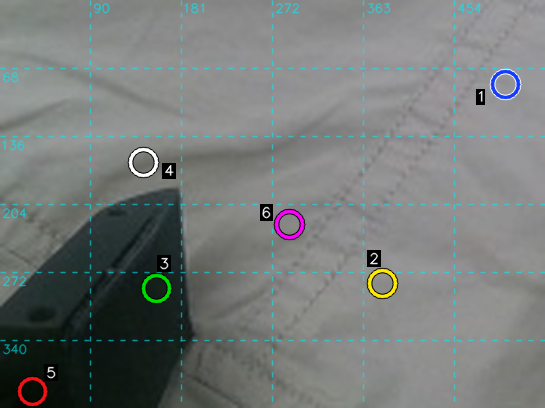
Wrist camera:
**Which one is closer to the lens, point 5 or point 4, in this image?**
Point 5

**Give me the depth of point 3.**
8.3 cm

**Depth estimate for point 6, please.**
11.4 cm

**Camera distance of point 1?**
12.4 cm

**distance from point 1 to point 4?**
6.8 cm

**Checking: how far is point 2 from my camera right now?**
10.8 cm

